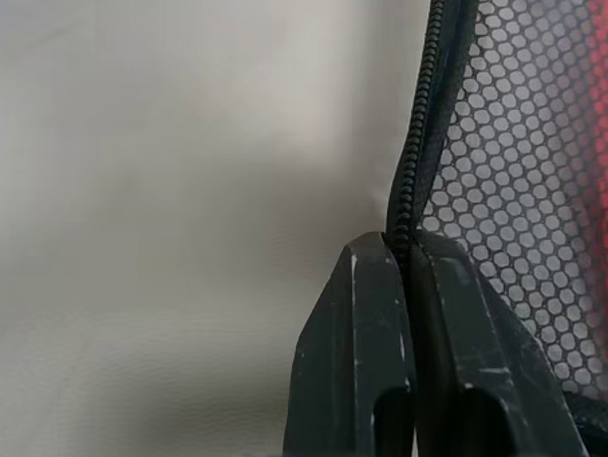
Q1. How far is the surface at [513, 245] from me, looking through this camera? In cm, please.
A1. It's about 10.5 cm away.

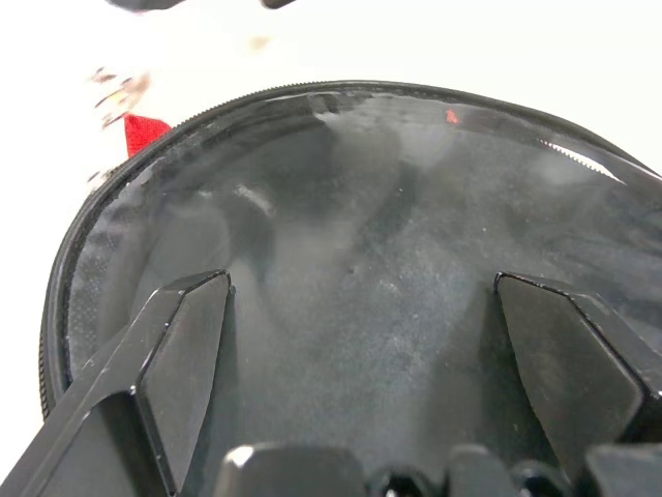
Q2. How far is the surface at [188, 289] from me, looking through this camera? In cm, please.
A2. It's about 8.2 cm away.

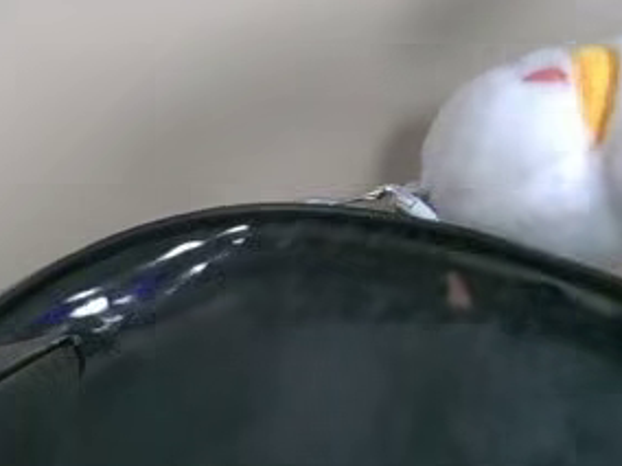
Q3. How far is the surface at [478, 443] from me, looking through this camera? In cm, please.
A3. It's about 18.9 cm away.

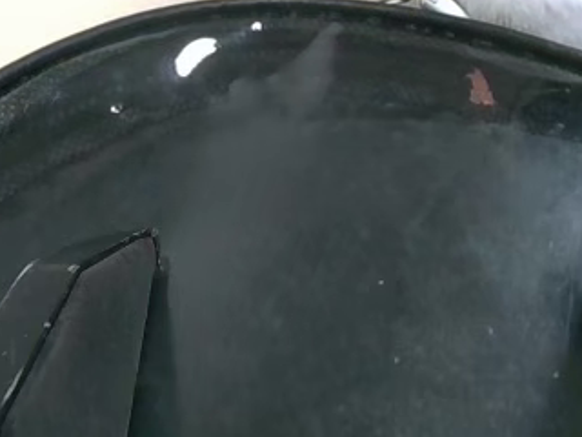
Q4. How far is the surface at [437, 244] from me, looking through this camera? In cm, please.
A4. It's about 10.8 cm away.

